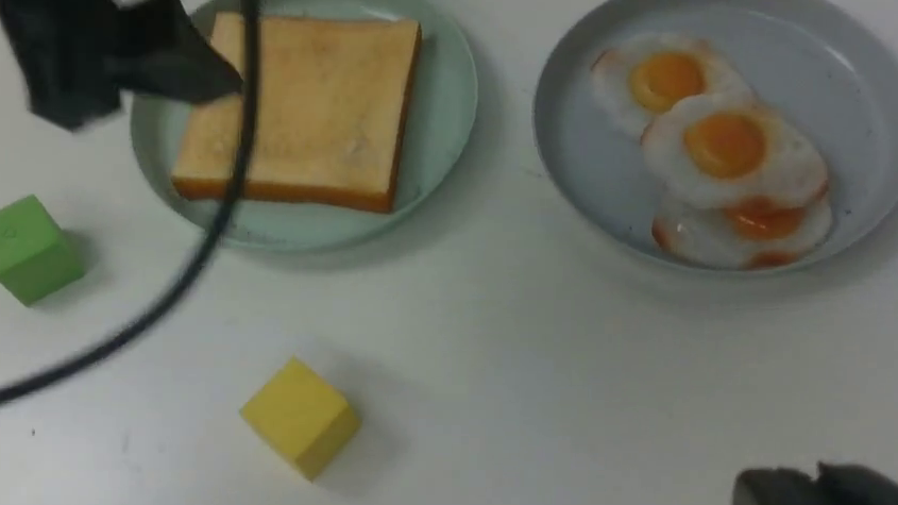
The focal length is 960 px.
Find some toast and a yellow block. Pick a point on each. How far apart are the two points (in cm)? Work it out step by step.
Toast: pixel (337, 61), depth ≈ 52.0 cm
Yellow block: pixel (299, 415), depth ≈ 41.6 cm
Gap across the image ≈ 18.0 cm
Depth gap = 52.0 − 41.6 = 10.4 cm
Total distance = √(gap across the image² + depth gap²) = √(18.0² + 10.4²) = 20.8 cm
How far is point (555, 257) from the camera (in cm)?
47.9
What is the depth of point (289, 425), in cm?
41.5
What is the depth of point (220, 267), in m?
0.494
